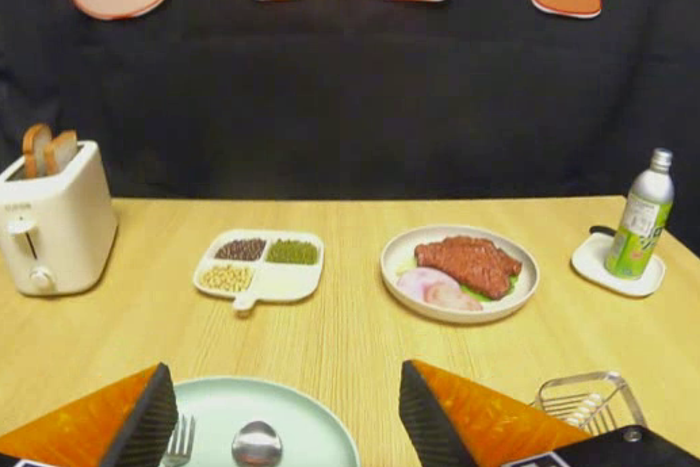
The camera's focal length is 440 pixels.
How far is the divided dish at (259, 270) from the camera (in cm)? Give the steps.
Real span ≈ 15.9 cm
Edge pixels: (197, 269), (322, 269)
Span in pixels = 322 - 197 = 125 px
Depth = focal length × real span / span in pixels = 440 × 15.9 / 125 = 56.0 cm
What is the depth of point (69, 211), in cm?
47.7
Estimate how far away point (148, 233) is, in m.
0.688
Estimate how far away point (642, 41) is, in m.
0.611
